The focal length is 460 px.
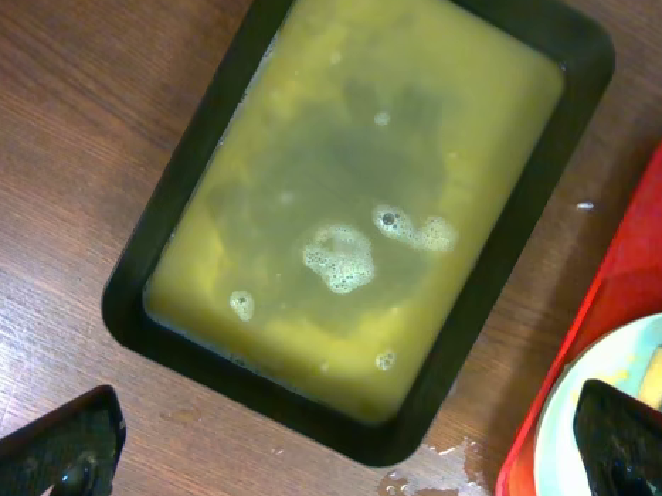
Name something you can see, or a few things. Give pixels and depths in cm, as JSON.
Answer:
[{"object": "wood table", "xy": [458, 465], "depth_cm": 29.0}, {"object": "red tray", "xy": [637, 260], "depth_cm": 28.3}]

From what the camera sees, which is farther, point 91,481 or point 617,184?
point 617,184

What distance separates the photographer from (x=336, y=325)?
0.284 meters

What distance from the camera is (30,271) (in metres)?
0.284

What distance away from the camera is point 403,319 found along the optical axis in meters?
0.283

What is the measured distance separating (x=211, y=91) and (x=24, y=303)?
17.3cm

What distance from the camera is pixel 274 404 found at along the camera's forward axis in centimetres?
27.0

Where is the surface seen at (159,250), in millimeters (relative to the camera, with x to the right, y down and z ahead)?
(-101, 1, 277)

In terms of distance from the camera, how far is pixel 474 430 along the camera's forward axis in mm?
289

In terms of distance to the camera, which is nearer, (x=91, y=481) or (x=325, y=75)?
(x=91, y=481)

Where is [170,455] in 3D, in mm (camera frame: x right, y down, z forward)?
(-99, 128, 288)

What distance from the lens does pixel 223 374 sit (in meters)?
0.272

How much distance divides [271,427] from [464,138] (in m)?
0.216

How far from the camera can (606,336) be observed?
0.275m

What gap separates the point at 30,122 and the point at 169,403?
189 mm

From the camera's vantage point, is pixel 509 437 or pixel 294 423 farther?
pixel 509 437

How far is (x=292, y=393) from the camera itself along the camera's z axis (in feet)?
0.932

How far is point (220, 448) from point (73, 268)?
14.2 cm
